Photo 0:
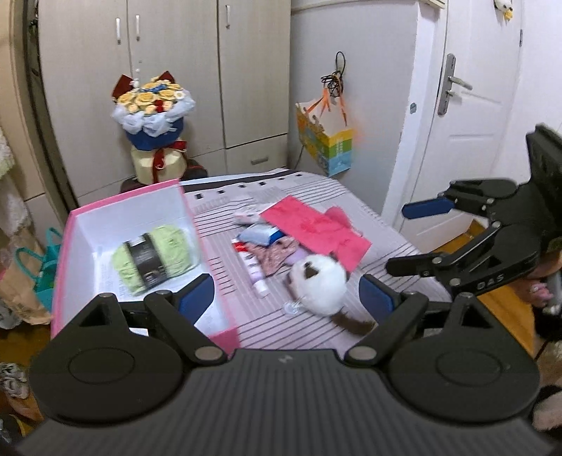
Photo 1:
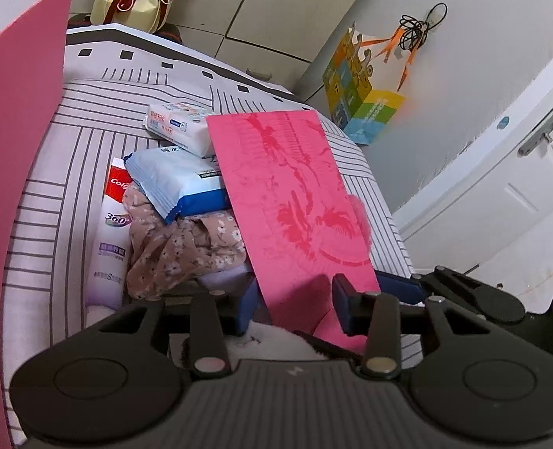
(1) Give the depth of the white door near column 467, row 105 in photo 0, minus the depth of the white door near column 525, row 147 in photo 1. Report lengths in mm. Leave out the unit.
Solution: 284
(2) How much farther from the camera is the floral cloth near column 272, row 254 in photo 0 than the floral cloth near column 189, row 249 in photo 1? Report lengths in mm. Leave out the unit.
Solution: 253
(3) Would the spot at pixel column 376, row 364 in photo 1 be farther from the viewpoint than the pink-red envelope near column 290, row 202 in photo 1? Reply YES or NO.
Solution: NO.
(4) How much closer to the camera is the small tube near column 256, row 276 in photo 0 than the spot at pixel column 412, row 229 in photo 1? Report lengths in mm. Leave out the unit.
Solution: 347
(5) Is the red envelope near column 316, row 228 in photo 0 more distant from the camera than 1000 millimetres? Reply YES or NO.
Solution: NO.
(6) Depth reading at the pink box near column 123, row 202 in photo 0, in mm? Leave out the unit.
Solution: 377
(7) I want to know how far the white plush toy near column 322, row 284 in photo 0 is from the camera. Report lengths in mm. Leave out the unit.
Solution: 328
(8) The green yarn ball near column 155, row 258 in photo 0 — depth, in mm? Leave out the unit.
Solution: 337
